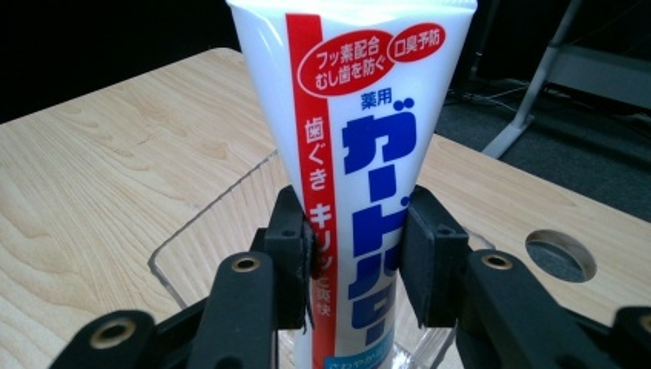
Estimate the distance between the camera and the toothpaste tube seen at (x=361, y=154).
76 millimetres
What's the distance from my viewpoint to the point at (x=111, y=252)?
264 millimetres
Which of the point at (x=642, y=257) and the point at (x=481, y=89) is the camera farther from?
the point at (x=481, y=89)
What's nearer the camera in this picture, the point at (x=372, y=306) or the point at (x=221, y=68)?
the point at (x=372, y=306)
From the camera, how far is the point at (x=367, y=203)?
82 millimetres
